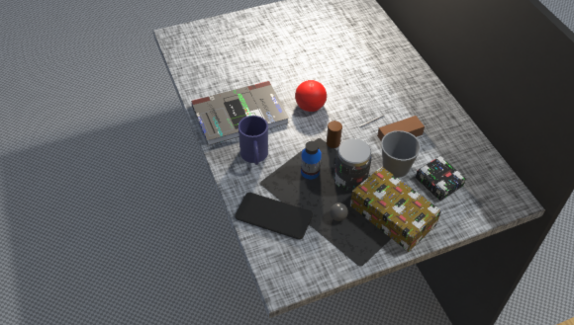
A string stretched from the bottle at 311,160 to the book at 236,106 would measure 0.29 meters.
A straight line from the box at 440,178 to the spot at pixel 334,122 would be 0.28 meters long.
The image puts the box at 440,178 at a depth of 1.44 meters.
Judging by eye, the phone at 274,215 is 1.40 meters from the camera.
Looking through the camera, the bottle at 311,160 is about 1.42 meters away.
Measured from the camera, the book at 236,106 is 1.60 meters away.
